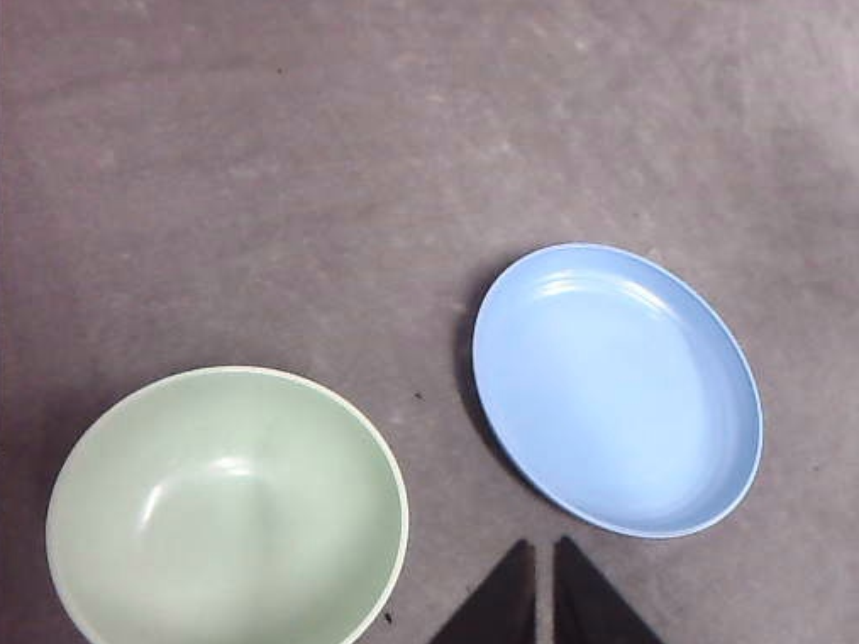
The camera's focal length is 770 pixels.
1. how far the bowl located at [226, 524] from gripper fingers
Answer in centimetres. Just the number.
28.6
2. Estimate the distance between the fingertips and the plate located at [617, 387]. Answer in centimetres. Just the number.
37.2
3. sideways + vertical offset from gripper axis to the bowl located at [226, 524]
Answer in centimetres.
left 15.1 / down 12.1
